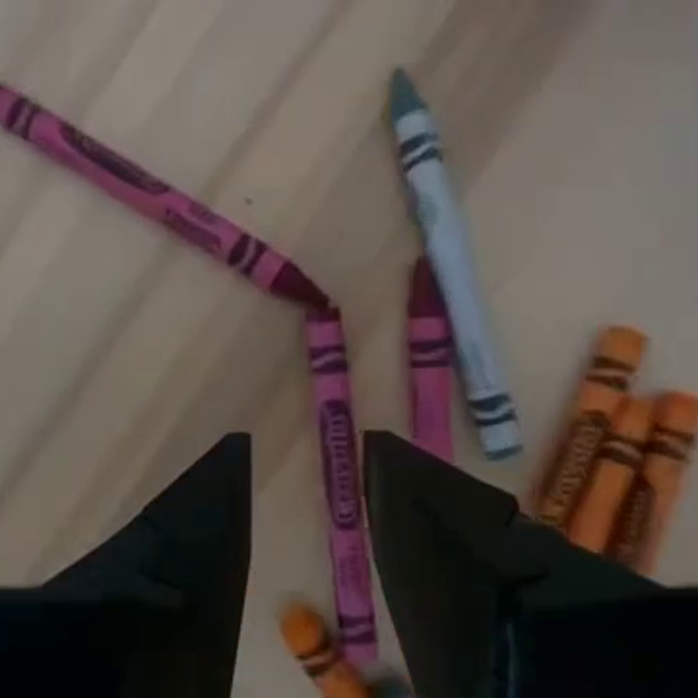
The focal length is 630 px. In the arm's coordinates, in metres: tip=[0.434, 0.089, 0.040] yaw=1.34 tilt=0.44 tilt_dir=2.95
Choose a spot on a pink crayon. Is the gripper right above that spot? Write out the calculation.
Pink crayon: pixel (336, 483)
Spot straight below the gripper: (308, 452)
Gap right in the picture ≈ 0.006 m
Gap up in the picture ≈ -0.007 m
Picture right, in the arm's axes = (cos(yaw), sin(yaw)) = (cos(1.34), sin(1.34)) = (0.229, 0.973)
Picture up, in the arm's axes = (-sin(yaw), cos(yaw)) = (-0.973, 0.229)
Move = gap right × picture right + gap up × picture up = 0.006 × (0.229, 0.973) + (-0.007) × (-0.973, 0.229) = (0.008, 0.004) m
New position = tip + move = (0.434, 0.089) + (0.008, 0.004) = (0.442, 0.093) m
Length of the move = √(0.008² + 0.004²) = 0.009 m
Lined up (within 0.02 m)? 0.009 < 0.02, so yes
